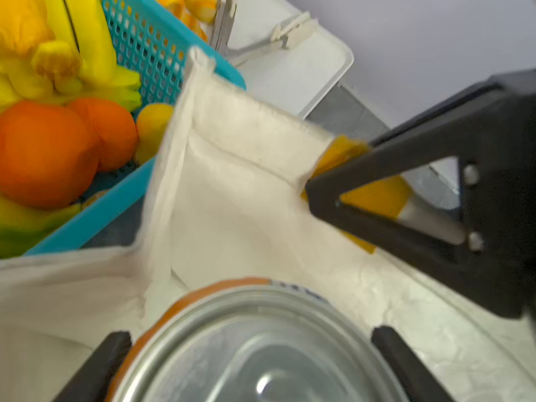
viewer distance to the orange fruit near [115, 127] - 30.0 cm.
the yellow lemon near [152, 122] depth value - 32.8 cm.
